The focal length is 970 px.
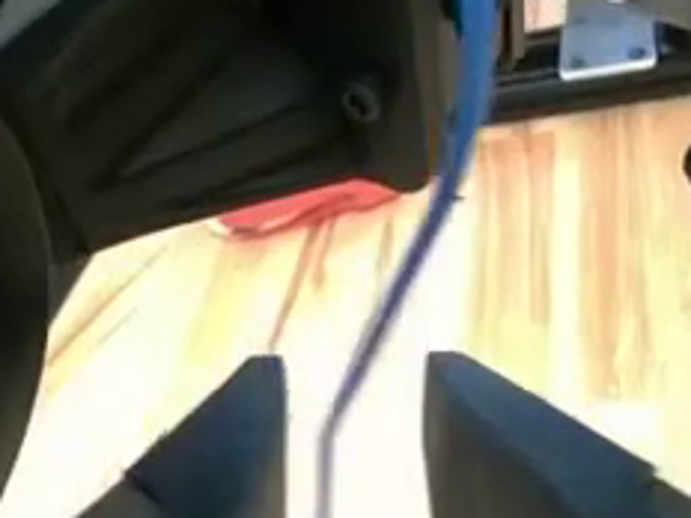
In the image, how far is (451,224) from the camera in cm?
50.4

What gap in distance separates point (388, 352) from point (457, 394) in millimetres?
348

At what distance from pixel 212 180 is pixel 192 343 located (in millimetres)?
391

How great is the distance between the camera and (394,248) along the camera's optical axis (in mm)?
503

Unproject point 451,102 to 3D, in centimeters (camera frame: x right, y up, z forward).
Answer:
(1.2, 1.8, 11.5)

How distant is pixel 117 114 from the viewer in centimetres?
9.0

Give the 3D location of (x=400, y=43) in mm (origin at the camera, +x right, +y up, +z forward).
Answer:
(5, 22, 100)

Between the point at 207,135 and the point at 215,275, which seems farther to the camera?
the point at 215,275

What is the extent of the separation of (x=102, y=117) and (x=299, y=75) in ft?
0.081

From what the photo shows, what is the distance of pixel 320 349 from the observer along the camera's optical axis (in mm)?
452

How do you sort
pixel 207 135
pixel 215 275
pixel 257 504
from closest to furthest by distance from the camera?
pixel 257 504 → pixel 207 135 → pixel 215 275

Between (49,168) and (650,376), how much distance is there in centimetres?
33.6

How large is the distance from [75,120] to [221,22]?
19 millimetres

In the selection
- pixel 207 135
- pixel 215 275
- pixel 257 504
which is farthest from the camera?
pixel 215 275

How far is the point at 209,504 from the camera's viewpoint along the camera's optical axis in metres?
0.070

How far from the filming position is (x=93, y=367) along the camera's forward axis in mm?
491

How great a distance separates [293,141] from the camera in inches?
4.20

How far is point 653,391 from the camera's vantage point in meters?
0.381

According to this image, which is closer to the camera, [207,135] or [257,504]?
[257,504]

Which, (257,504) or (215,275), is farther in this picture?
(215,275)

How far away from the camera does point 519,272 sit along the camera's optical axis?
1.510ft

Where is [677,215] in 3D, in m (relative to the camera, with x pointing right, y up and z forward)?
(0.151, 0.020, 0.461)

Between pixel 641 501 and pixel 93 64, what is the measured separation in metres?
0.059
